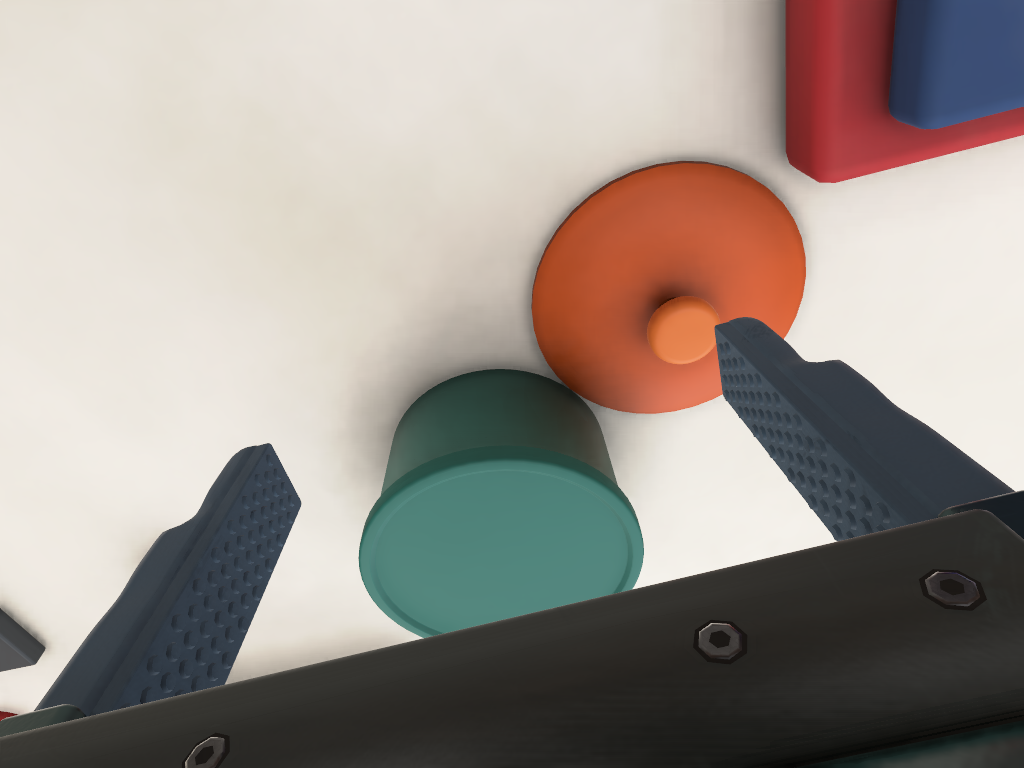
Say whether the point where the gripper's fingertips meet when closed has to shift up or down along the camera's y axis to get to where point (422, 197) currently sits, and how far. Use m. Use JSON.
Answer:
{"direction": "up", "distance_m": 0.085}

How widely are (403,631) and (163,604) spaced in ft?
1.088

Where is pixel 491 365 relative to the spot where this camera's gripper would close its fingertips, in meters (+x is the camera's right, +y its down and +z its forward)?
(-0.006, -0.018, 0.145)

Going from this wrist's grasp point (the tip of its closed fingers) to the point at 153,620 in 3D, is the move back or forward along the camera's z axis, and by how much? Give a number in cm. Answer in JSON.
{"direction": "back", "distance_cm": 5.1}

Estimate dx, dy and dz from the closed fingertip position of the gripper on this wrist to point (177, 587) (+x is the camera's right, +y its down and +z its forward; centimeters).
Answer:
(-5.5, 2.7, -4.4)

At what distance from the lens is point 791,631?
0.055 m

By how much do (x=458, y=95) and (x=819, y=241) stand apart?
0.547 ft

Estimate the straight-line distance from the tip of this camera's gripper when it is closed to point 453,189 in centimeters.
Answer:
13.3

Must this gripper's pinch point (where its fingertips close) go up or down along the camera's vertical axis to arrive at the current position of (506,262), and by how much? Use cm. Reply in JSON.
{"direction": "up", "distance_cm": 6.2}

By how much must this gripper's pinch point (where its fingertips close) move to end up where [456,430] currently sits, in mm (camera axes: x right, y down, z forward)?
(-20, 11, 108)

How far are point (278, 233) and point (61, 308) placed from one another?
0.107m

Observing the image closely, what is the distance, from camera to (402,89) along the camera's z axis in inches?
9.02

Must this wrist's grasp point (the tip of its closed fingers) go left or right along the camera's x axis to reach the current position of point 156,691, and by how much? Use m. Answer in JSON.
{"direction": "left", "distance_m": 0.051}

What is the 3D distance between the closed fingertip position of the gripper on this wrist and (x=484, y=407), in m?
0.118

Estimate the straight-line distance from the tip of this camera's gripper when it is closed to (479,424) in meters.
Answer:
0.108

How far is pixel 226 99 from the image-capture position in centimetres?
22.8

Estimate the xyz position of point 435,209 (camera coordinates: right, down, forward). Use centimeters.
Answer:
(-3.2, -7.3, 25.4)

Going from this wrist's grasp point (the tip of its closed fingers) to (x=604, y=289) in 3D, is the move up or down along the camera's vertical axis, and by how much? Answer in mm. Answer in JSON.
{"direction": "up", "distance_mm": 50}

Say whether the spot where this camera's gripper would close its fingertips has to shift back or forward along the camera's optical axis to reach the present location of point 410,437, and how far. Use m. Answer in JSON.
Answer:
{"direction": "forward", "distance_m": 0.126}

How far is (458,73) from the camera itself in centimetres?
22.7
